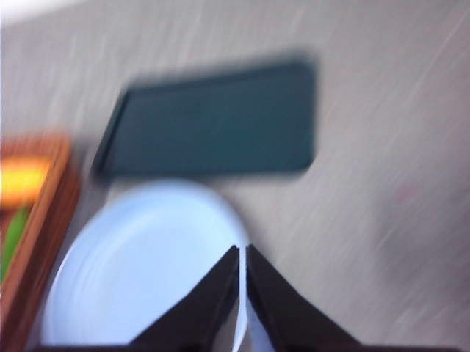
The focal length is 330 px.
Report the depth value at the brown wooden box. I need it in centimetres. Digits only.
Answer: 31.1
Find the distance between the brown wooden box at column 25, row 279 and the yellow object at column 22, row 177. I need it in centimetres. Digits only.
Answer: 12.1
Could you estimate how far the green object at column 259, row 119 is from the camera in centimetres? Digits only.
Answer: 35.1
